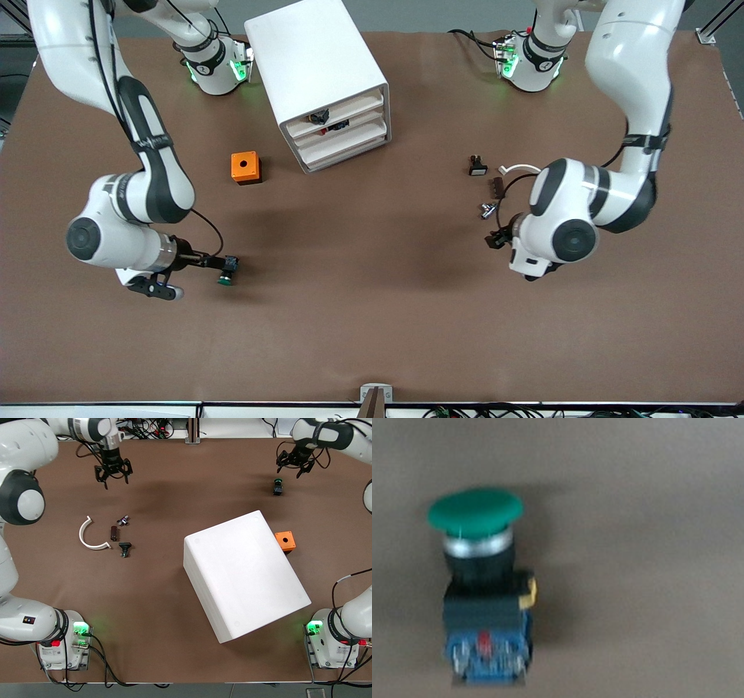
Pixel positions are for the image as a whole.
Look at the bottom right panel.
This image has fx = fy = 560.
* **point (665, 471) distance from lens:** 0.24 m
* **point (490, 536) distance from point (665, 471):** 0.08 m
* **farther from camera (point (446, 512) vs point (536, 635)):** Point (536, 635)
